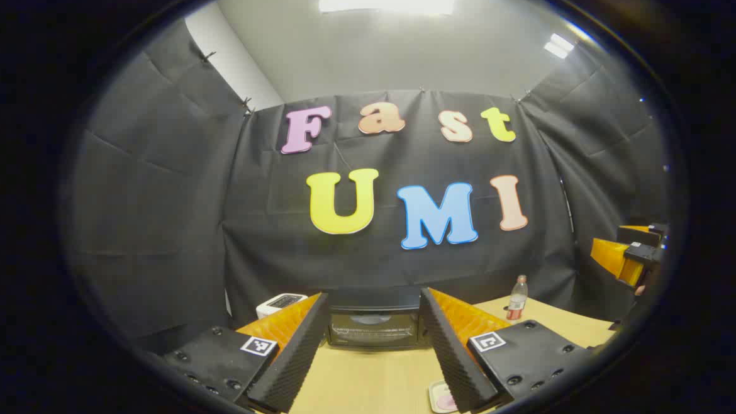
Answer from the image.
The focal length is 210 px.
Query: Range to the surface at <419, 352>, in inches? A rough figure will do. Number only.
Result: 19
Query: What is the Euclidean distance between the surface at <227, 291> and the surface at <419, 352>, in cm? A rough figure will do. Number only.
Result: 102
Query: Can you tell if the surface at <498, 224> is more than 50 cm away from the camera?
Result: yes
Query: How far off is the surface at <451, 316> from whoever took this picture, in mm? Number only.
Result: 100
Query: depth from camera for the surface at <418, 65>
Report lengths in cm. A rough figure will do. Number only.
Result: 192
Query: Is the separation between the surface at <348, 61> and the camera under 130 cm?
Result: no
